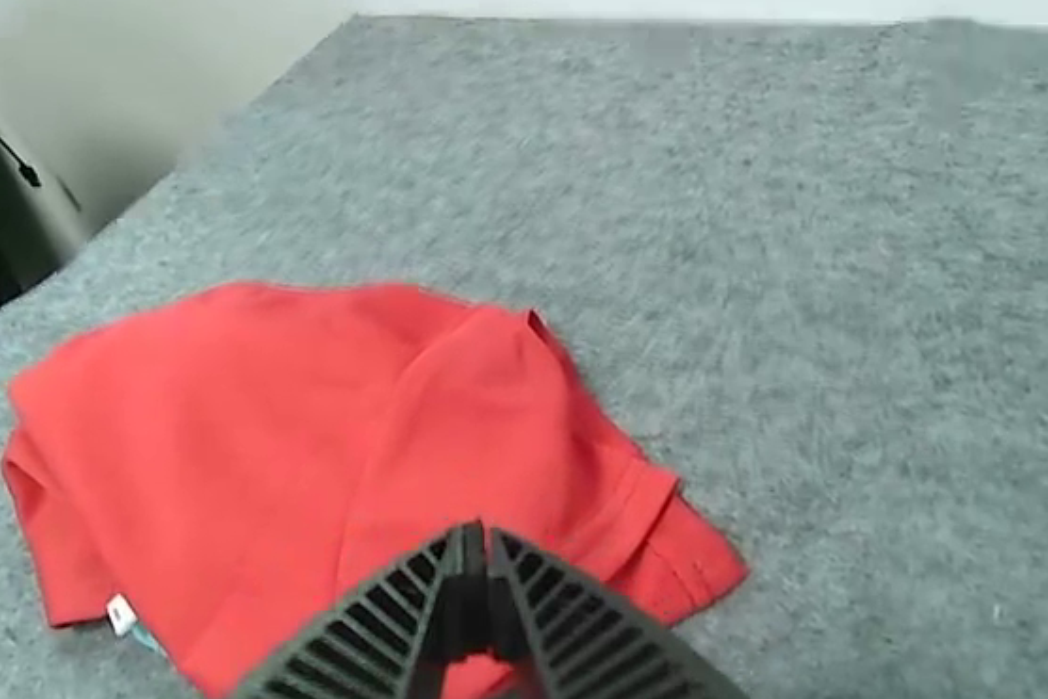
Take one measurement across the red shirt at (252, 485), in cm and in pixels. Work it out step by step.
True size ≈ 21.8 cm
Edge pixels: (21, 525), (612, 425)
Size in pixels = √((612 − 21)² + (525 − 425)²) = 599 px
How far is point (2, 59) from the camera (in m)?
0.806
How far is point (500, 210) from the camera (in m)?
0.398
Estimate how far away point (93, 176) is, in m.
0.881
